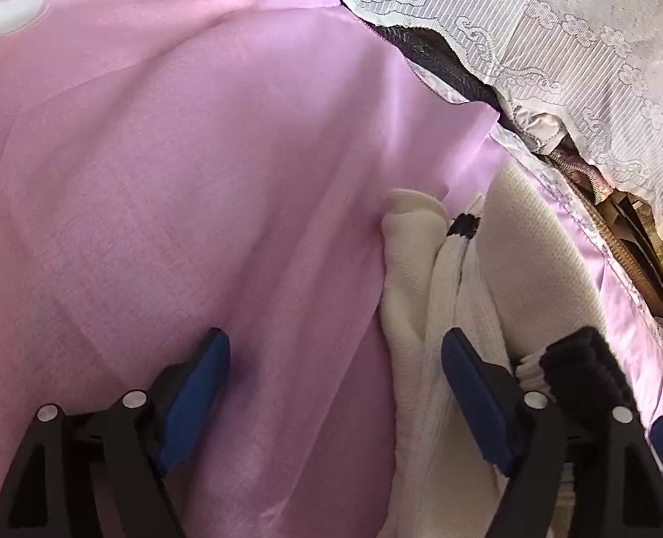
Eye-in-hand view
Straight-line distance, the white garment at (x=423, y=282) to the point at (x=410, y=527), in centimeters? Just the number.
10.3
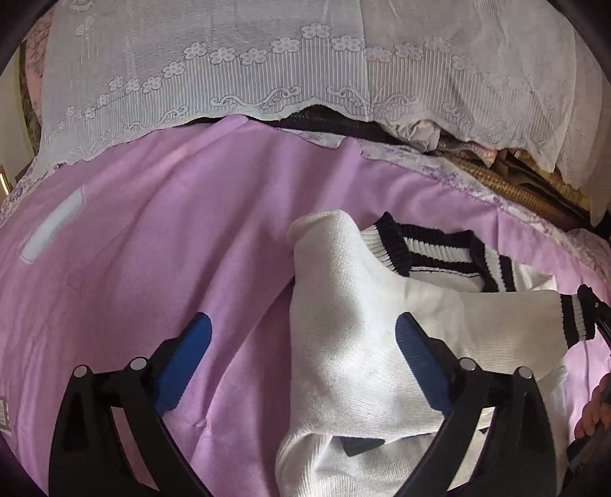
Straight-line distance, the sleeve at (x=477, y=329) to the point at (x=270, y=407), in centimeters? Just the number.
17.8
